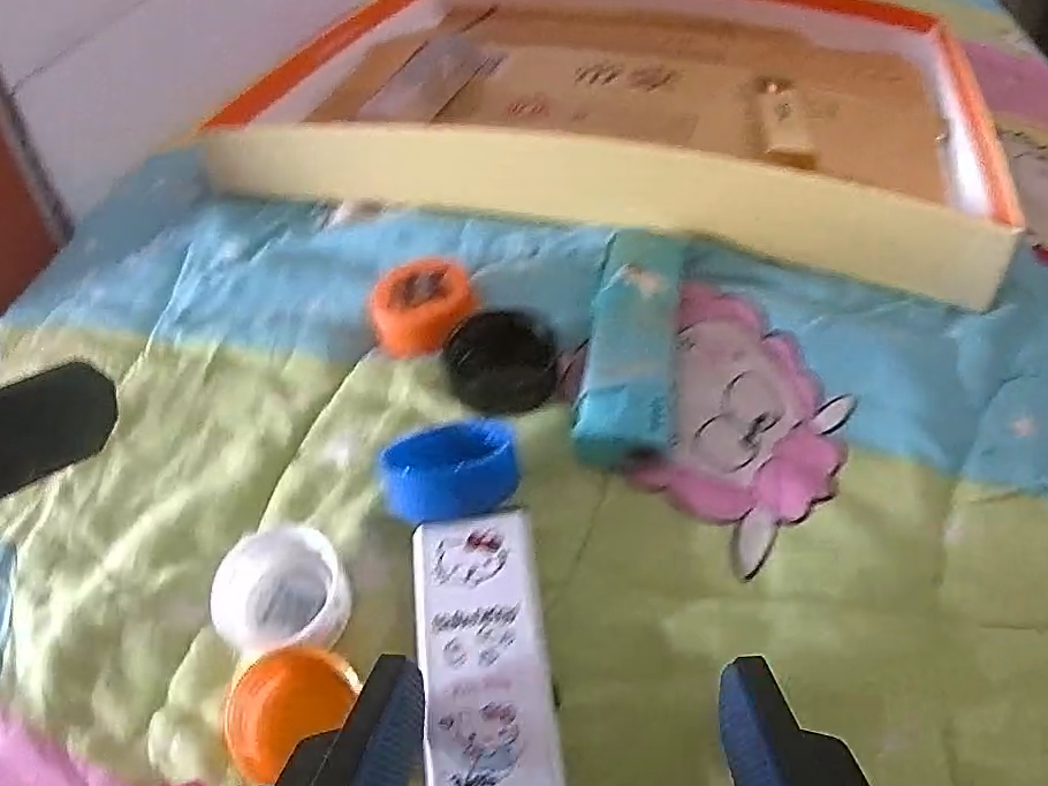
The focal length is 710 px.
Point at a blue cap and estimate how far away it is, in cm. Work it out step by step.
Pixel: (484, 475)
Opposite edges: (381, 486), (516, 458)
Apparent span = √((516 - 381)² + (486 - 458)²) = 138 px
True span ≈ 3.0 cm
Depth = focal length × true span / apparent span = 710 × 3.0 / 138 = 15.4 cm
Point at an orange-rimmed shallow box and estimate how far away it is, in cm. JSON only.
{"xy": [938, 231], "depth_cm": 17.8}
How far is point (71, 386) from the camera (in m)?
0.10
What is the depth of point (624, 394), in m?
0.17
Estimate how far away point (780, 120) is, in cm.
22.6
